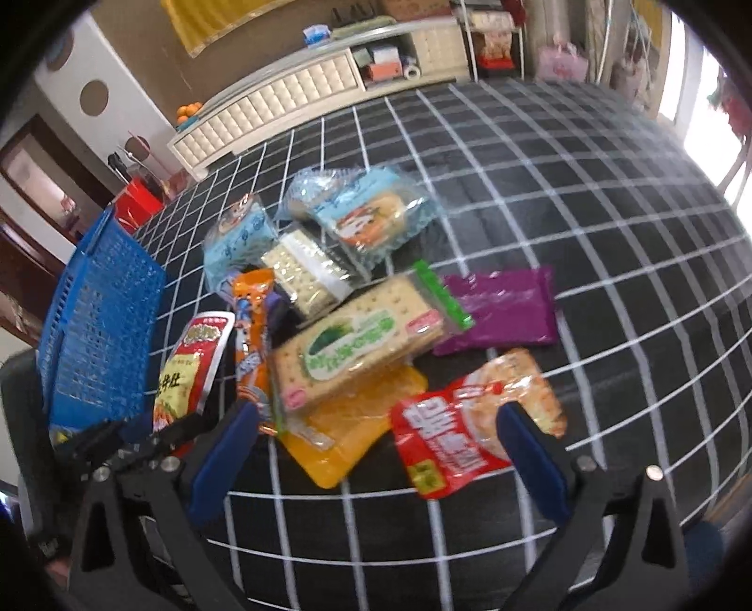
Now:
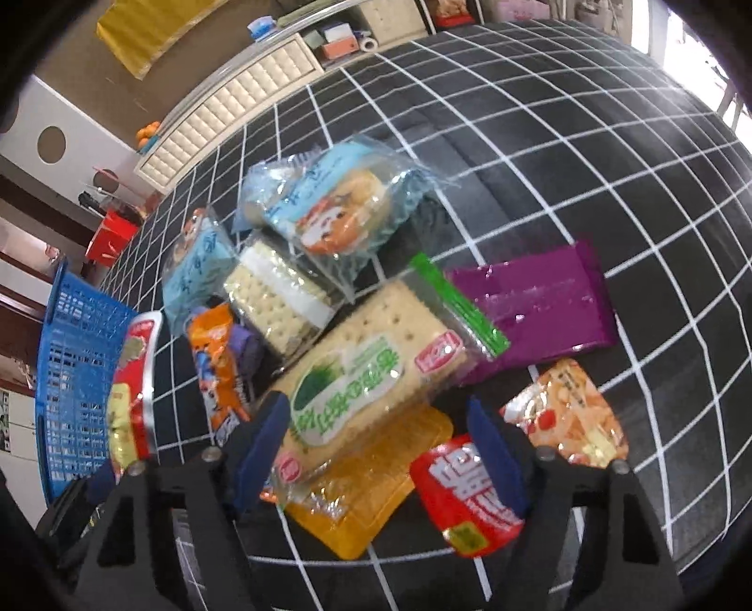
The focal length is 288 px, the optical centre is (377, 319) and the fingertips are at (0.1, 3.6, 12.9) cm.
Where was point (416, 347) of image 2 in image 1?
[408, 318]
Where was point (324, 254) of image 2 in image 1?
[353, 247]
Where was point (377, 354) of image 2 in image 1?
[379, 320]
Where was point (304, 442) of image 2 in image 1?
[312, 377]
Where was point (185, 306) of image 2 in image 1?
[223, 269]
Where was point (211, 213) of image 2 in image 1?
[258, 200]
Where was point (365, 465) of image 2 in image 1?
[354, 405]
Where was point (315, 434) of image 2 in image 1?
[322, 371]
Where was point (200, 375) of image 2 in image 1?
[239, 315]
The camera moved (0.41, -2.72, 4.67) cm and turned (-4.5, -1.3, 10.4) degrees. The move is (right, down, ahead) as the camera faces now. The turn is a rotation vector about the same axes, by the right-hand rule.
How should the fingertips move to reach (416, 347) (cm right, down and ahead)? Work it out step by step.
In image 1: (408, 318)
Lens distortion: small
With the camera's turn undone = (408, 318) rotated by (4.5, 1.3, -10.4) degrees = (412, 289)
Disparity in y = 289 − 347 = -58 px
Pixels from centre = 289 − 319 = -30 px
Depth = (focal length × move down − pixels from centre × move ahead) / disparity = (288 × (-2.72) − (-30) × 4.67) / (-58) = (-783.36 − (-140.1)) / (-58) = -643.26 / (-58) = 11.1 cm
Right of the camera = (x − centre x) × depth / focal length = (416 − 377) × 11.1 / 288 = 1.5 cm
Down from the camera = (y − centre y) × depth / focal length = (347 − 319) × 11.1 / 288 = 1.1 cm
Offset = (right, down, depth) − fingertips = (1.5, 1.1, 11.1) − (0.1, 3.6, 12.9) = (1.4, -2.5, -1.8) cm
Between the fingers? no
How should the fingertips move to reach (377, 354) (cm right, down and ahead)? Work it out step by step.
In image 1: (379, 320)
Lens distortion: small
With the camera's turn undone = (379, 320) rotated by (4.5, 1.3, -10.4) degrees = (384, 296)
Disparity in y = 296 − 354 = -58 px
Pixels from centre = 296 − 319 = -23 px
Depth = (focal length × move down − pixels from centre × move ahead) / disparity = (288 × (-2.72) − (-23) × 4.67) / (-58) = (-783.36 − (-107.41)) / (-58) = -675.95 / (-58) = 11.7 cm
Right of the camera = (x − centre x) × depth / focal length = (377 − 377) × 11.7 / 288 = 0.0 cm
Down from the camera = (y − centre y) × depth / focal length = (354 − 319) × 11.7 / 288 = 1.4 cm
Offset = (right, down, depth) − fingertips = (0.0, 1.4, 11.7) − (0.1, 3.6, 12.9) = (-0.1, -2.2, -1.2) cm
Between the fingers? no
